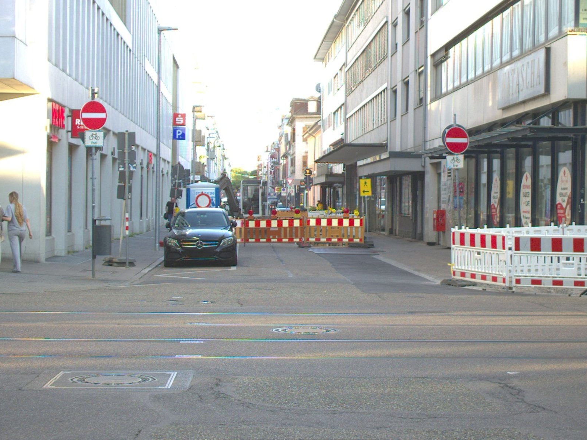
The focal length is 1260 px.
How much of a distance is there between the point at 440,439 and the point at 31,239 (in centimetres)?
1836

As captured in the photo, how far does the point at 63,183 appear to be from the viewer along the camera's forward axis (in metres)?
32.7

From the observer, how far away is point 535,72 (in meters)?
29.5

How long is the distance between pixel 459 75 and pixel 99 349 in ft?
100

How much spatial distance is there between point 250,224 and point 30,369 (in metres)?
33.8

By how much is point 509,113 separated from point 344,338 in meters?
19.4

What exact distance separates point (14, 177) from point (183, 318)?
1286 centimetres

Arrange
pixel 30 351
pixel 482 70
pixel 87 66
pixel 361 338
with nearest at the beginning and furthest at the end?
pixel 30 351 < pixel 361 338 < pixel 87 66 < pixel 482 70

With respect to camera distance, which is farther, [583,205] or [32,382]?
[583,205]

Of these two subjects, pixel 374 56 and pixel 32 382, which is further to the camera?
pixel 374 56

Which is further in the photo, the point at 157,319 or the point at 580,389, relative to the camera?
the point at 157,319

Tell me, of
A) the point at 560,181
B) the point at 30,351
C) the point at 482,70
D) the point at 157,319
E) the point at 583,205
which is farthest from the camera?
the point at 482,70

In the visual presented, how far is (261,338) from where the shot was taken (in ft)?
47.7

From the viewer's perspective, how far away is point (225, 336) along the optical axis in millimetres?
14900

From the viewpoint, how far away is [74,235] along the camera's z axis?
32784mm

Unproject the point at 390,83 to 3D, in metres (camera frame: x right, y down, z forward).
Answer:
(4.91, -6.89, 63.71)

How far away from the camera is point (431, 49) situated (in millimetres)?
47983

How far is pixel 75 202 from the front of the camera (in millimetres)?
32757

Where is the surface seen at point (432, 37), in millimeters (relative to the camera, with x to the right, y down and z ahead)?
(5327, -6946, 48089)

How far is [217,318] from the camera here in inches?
673

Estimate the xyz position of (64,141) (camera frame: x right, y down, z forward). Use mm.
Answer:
(-5593, -1900, 30745)

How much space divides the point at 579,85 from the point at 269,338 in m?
13.6

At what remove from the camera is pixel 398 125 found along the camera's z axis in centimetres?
5986
